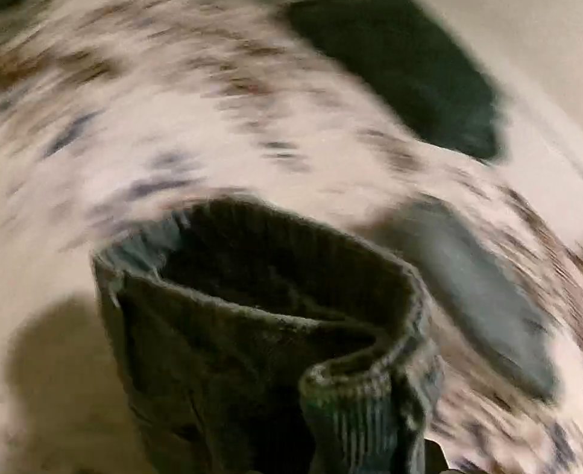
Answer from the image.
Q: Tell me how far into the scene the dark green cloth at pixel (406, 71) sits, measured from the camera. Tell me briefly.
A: Roughly 1043 millimeters from the viewpoint.
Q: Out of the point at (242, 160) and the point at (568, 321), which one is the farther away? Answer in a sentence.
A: The point at (568, 321) lies farther out.
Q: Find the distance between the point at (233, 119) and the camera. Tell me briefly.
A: Maybe 544 millimeters.
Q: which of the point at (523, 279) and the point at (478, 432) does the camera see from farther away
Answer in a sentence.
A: The more distant is the point at (523, 279).
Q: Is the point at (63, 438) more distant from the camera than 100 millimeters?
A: yes
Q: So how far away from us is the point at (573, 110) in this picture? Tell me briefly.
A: 1304 millimeters, roughly.
